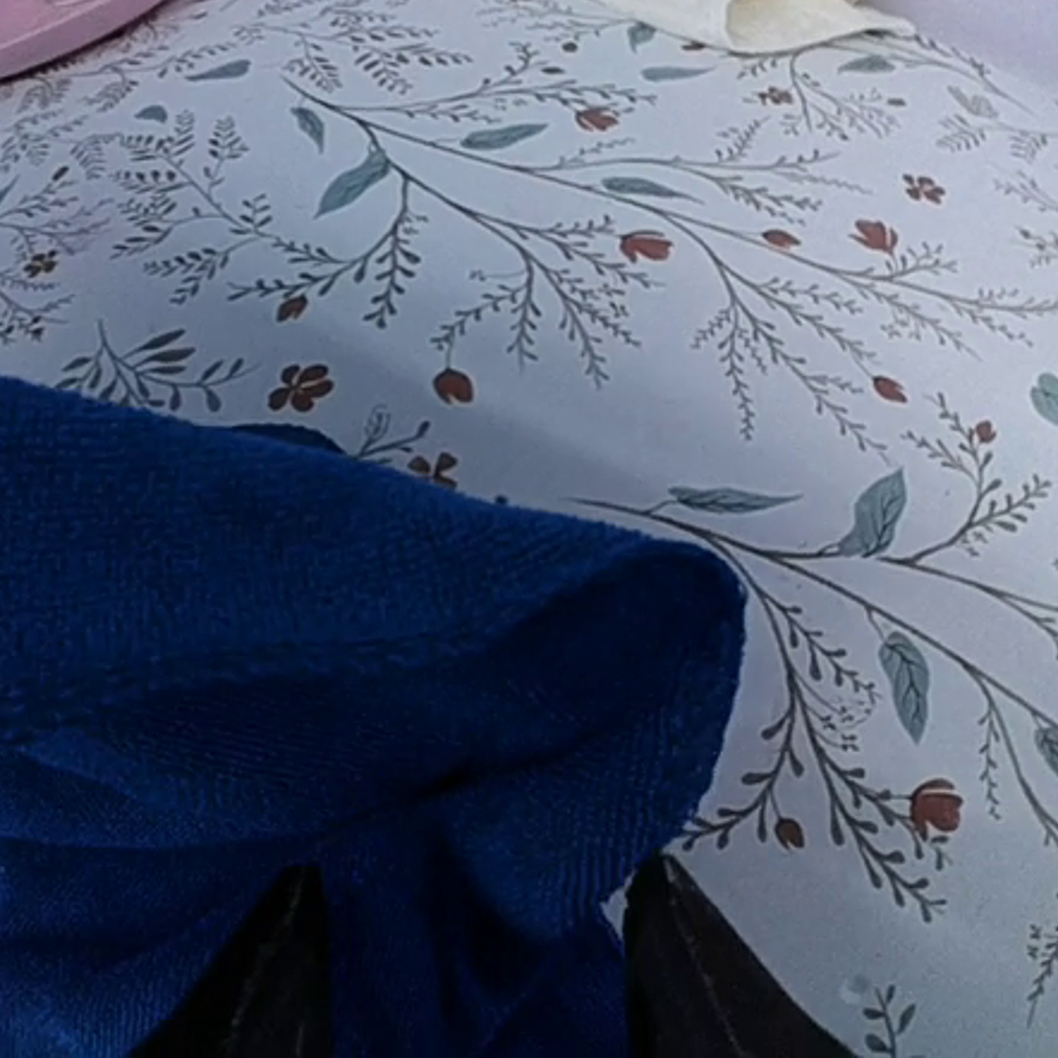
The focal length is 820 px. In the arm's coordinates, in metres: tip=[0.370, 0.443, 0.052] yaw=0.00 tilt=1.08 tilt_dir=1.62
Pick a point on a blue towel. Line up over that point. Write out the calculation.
Blue towel: pixel (8, 544)
Spot straight below the gripper: (490, 910)
Gap right in the image ≈ -0.038 m
Gap up in the image ≈ 0.022 m
Image right, in the arm's axes = (cos(yaw), sin(yaw)) = (cos(0.00), sin(0.00)) = (1.000, 0.000)
Image up, in the arm's axes = (-sin(yaw), cos(yaw)) = (0.000, 1.000)
Move = gap right · image right + gap up · image up = -0.038 · (1.000, 0.000) + 0.022 · (0.000, 1.000) = (-0.038, 0.022) m
Target = tip + move = (0.370, 0.443) + (-0.038, 0.022) = (0.332, 0.465) m
Length of the move = √((-0.038)² + 0.022²) = 0.044 m
Lined up before moving (within 0.02 m)? 0.044 ≥ 0.02, so no
